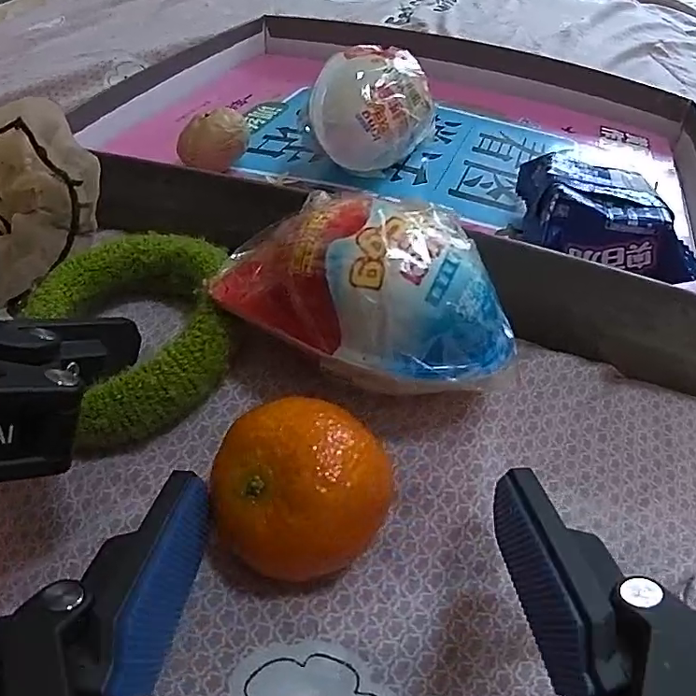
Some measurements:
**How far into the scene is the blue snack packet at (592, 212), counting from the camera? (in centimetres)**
18.4

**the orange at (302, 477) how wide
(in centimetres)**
3.8

